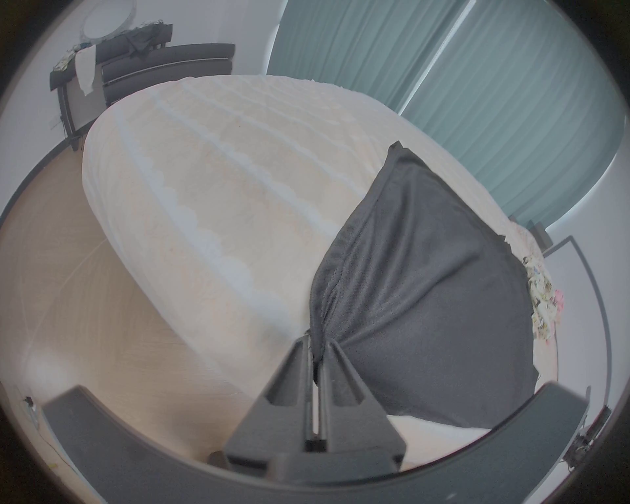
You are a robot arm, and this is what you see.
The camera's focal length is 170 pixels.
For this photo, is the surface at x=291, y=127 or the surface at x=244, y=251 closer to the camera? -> The surface at x=244, y=251.
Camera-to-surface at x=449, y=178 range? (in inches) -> 16.4 inches.
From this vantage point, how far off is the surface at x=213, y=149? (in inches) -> 5.6 inches.
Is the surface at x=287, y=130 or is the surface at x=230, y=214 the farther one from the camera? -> The surface at x=287, y=130.
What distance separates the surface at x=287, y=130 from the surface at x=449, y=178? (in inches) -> 20.0 inches.
